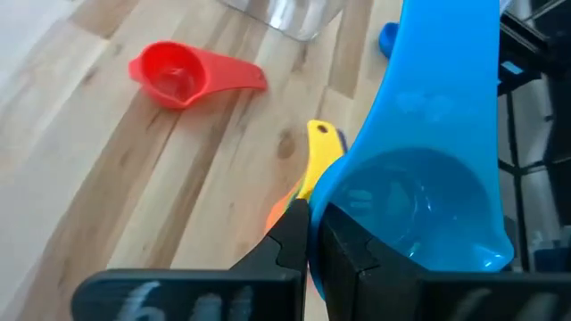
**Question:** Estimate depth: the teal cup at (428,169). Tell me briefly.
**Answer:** About 0.11 m.

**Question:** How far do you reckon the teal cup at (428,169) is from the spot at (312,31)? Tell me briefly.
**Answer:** I'd say 0.32 m.

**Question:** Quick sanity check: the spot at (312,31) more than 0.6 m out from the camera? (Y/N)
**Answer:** N.

